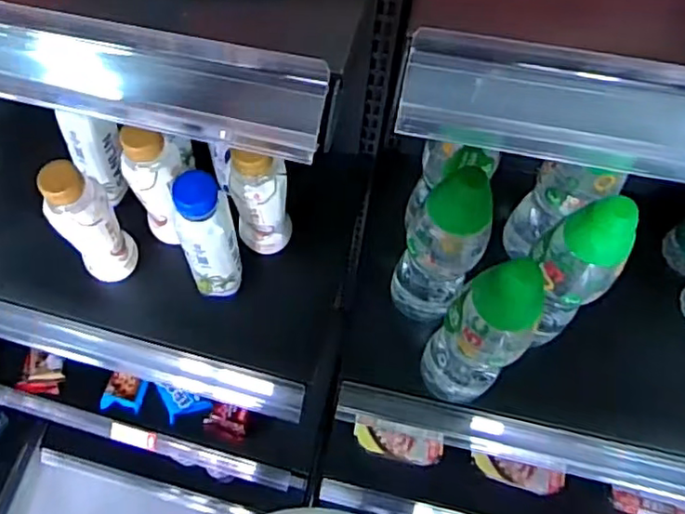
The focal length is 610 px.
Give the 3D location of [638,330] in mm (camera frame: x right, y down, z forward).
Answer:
(361, 90, 797)

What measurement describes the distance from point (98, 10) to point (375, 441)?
0.884m

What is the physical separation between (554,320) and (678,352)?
0.744ft

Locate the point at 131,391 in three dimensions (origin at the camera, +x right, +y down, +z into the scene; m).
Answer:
(-0.408, 0.261, 1.139)

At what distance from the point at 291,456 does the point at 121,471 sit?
0.627 meters

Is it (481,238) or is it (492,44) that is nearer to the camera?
(492,44)

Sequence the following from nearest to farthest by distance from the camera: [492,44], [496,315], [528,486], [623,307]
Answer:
1. [492,44]
2. [496,315]
3. [623,307]
4. [528,486]

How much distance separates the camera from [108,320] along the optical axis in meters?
0.730

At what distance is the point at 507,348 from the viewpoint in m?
0.518

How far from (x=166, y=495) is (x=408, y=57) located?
1.502 meters

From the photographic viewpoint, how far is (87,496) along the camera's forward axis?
1466 mm

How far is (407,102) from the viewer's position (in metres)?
0.299

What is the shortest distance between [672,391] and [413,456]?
0.459m

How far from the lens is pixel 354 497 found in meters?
1.333

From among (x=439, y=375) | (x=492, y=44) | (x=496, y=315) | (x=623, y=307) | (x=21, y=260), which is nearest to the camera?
(x=492, y=44)

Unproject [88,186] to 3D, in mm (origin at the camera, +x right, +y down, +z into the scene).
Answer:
(-240, -67, 551)

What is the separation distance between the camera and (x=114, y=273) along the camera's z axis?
2.171 ft

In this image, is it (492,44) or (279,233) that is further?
(279,233)

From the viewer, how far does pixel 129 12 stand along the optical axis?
436mm

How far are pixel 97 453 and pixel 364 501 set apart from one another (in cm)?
68.1

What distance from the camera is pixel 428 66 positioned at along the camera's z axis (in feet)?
0.964

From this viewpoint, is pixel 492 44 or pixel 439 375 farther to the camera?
pixel 439 375

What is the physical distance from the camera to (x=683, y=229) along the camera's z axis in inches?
27.68
